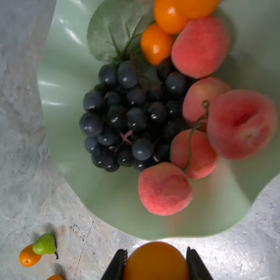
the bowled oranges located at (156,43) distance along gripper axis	124 millimetres
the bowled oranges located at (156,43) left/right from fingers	4 millimetres right
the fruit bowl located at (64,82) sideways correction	90 millimetres left
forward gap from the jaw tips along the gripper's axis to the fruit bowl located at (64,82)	134 millimetres
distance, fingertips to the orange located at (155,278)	20 millimetres
